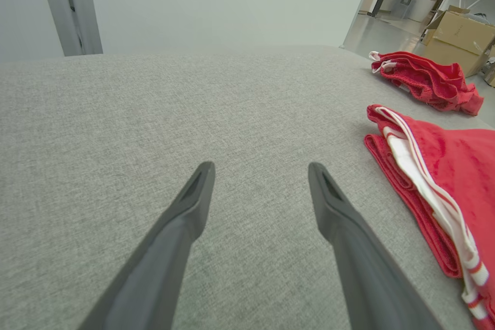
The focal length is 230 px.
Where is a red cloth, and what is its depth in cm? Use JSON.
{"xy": [433, 81], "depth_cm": 32.5}
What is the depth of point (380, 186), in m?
0.19
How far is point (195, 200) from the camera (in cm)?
7.9
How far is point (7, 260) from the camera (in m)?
0.10
